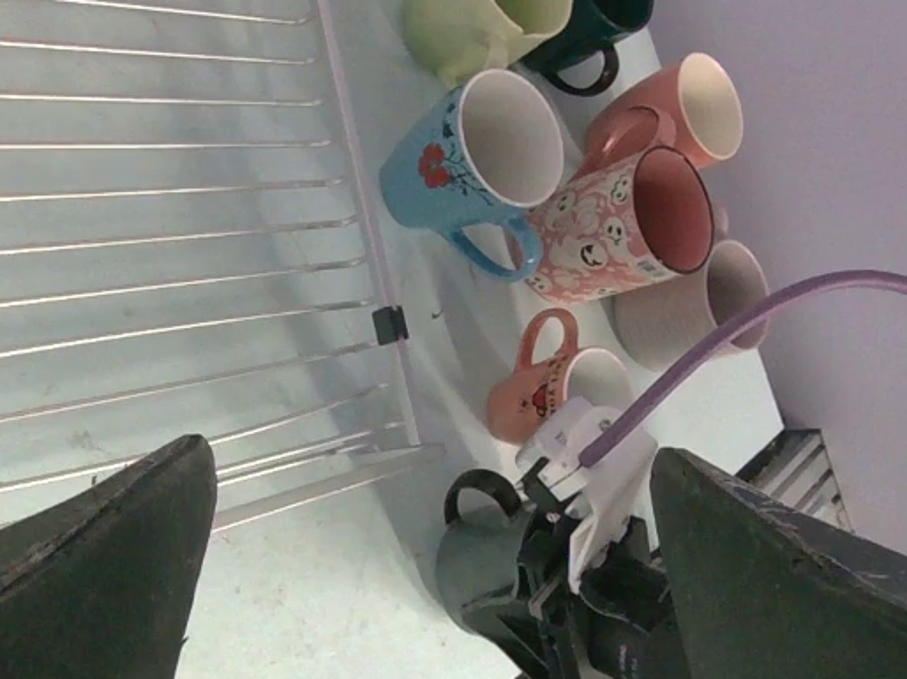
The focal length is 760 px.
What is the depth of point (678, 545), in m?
0.131
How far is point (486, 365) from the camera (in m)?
0.543
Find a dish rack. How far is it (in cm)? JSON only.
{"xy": [36, 261], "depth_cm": 37.6}
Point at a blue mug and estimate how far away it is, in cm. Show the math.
Position in the image: (509, 152)
Opposite edges: (447, 239), (535, 87)
Apparent span = √((535 − 447)² + (239 − 87)²) = 176 px
True span ≈ 10.8 cm
Depth = focal length × true span / apparent span = 760 × 10.8 / 176 = 46.6 cm
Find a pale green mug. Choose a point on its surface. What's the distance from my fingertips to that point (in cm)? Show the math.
Where the fingertips would meet: pixel (430, 465), depth ≈ 14.9 cm
Pale green mug: pixel (487, 2), depth ≈ 46.7 cm
Ahead = object depth − fingertip depth = 46.7 − 14.9 = 31.8 cm
Right of the fingertips ≈ 3.2 cm
Down from the fingertips ≈ -24.8 cm
Distance = √(ahead² + right² + down²) = √(31.8² + 3.2² + (-24.8)²) = 40.5 cm
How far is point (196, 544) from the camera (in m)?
0.139
